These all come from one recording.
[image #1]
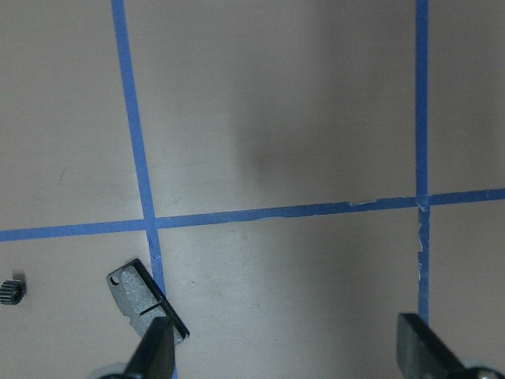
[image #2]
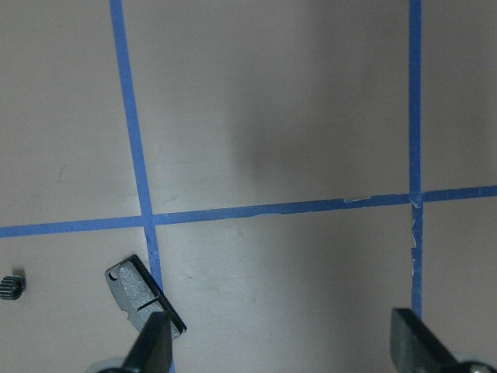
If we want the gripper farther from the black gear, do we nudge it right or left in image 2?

Right.

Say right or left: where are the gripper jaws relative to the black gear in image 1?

Right.

